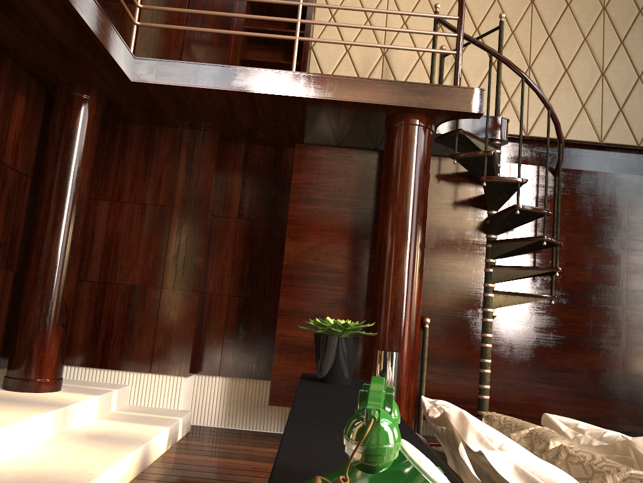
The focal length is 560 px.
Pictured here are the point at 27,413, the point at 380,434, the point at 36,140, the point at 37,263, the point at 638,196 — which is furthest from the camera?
the point at 638,196

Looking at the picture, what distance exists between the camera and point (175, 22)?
13.6 feet

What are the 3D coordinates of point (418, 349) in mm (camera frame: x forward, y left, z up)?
(3705, -645, -716)

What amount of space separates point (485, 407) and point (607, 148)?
96.2 inches

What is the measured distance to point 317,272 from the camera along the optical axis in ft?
12.4

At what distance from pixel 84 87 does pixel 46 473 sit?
236cm

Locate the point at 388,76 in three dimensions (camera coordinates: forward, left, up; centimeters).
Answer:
(458, -55, 135)

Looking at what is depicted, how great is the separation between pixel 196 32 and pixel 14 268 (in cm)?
210

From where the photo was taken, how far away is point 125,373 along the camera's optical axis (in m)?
4.00

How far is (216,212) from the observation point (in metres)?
4.39

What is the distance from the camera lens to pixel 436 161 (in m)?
3.89

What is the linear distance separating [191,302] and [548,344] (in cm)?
249

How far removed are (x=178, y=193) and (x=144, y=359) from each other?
4.04ft

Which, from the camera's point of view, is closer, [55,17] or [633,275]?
[55,17]

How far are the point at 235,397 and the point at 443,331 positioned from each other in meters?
1.65

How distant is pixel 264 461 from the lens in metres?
3.32

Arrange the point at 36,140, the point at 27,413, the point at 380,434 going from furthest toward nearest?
1. the point at 36,140
2. the point at 27,413
3. the point at 380,434

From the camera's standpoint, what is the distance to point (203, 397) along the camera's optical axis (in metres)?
4.22

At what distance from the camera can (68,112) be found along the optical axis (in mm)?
3524

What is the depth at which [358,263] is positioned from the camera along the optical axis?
379cm

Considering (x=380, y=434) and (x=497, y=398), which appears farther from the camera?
(x=497, y=398)

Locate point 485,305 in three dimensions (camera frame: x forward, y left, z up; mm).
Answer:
(3737, -1098, -428)

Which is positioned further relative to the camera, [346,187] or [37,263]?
[346,187]
